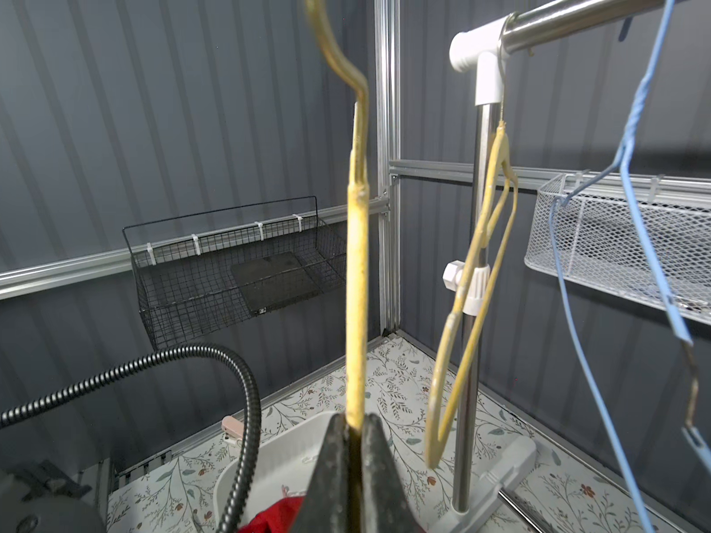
The spot at pixel (x=38, y=130) is at a depth of 42.8 cm.
From the lens, the spot at pixel (x=325, y=208) is about 73.3 cm away.
The distance from the camera to the spot at pixel (x=43, y=214) is 45.7 cm.
The estimated depth of the spot at pixel (x=486, y=383) from the camera is 72.5 cm.
Relative to the camera, the spot at pixel (x=243, y=59) sits at a depth of 55.0 cm.
The spot at pixel (x=486, y=383) lies at a distance from the spot at pixel (x=426, y=200) of about 44.4 cm.
